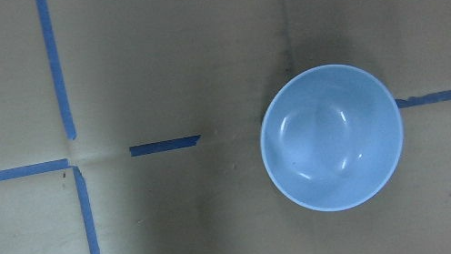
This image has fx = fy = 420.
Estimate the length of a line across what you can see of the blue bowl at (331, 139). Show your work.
True size ≈ 13.3 cm
Opposite edges: (331, 65), (331, 210)
Size in pixels = 210 - 65 = 145 px
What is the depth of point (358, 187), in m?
0.408
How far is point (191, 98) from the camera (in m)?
0.425
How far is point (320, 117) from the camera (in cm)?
42.9
